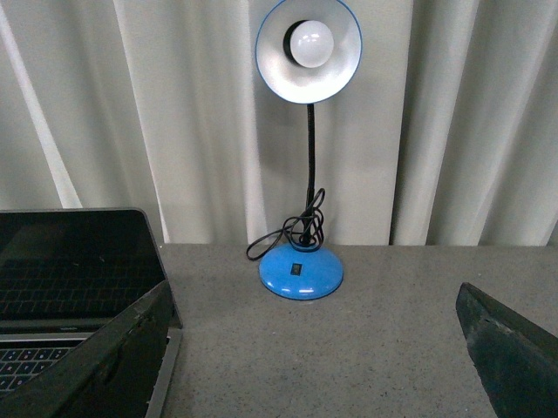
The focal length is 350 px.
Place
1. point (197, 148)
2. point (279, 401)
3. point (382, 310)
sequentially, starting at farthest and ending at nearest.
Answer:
point (197, 148), point (382, 310), point (279, 401)

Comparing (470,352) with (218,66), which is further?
(218,66)

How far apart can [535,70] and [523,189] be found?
0.216m

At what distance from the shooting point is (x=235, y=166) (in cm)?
60.9

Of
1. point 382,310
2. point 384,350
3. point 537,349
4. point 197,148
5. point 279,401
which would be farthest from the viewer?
point 197,148

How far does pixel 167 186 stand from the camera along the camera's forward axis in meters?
0.594

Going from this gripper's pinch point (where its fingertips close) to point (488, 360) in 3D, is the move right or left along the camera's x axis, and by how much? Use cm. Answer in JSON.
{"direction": "right", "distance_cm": 4.4}

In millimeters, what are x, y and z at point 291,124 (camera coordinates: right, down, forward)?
(19, -142, 553)

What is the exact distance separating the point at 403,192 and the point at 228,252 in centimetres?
32.7

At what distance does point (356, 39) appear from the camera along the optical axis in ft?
1.206

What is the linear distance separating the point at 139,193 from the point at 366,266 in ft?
1.445

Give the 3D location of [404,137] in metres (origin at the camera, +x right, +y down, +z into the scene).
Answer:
(0.203, -0.124, 0.564)

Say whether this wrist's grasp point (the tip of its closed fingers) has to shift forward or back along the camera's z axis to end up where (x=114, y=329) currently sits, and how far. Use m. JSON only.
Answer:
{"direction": "back", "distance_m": 0.024}

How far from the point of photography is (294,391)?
0.397 meters

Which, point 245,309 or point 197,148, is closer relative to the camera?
point 245,309

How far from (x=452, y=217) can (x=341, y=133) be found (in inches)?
10.75

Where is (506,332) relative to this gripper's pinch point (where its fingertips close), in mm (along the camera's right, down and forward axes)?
(45, 5, -20)

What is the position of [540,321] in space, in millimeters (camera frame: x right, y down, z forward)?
(367, 153, 484)

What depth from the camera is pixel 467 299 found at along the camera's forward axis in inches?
3.77

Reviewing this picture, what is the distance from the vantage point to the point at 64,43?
1.614ft

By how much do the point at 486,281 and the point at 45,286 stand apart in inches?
25.01

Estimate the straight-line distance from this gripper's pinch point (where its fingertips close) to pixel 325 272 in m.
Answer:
0.460

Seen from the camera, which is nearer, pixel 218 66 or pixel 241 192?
pixel 218 66

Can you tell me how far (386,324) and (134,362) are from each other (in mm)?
459

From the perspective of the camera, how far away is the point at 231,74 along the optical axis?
20.31 inches

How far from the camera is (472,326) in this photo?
92 millimetres

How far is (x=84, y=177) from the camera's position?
0.588m
